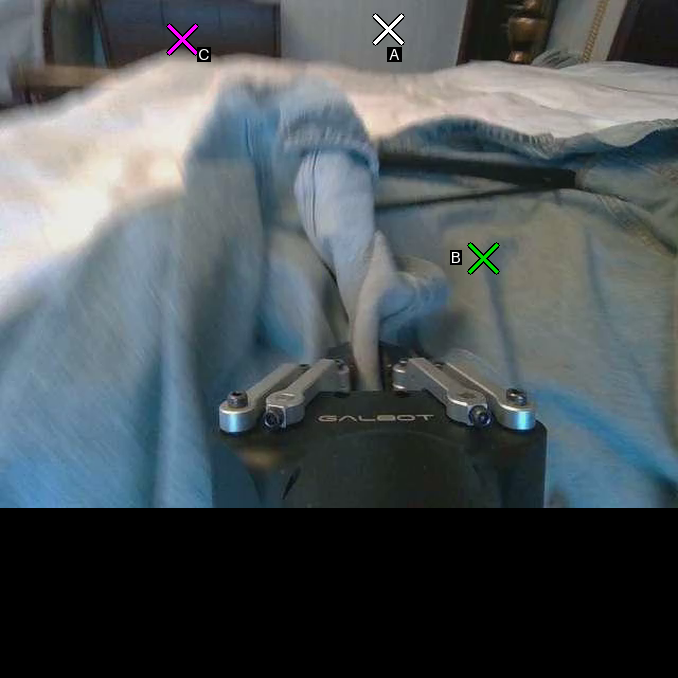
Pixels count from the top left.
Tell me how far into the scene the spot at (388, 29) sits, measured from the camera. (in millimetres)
Roughly 3426 millimetres.
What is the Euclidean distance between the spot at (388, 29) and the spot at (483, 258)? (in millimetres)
Roughly 3610 millimetres.
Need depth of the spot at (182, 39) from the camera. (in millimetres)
Roughly 2768 millimetres.
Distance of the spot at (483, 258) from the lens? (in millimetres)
Roughly 367 millimetres.
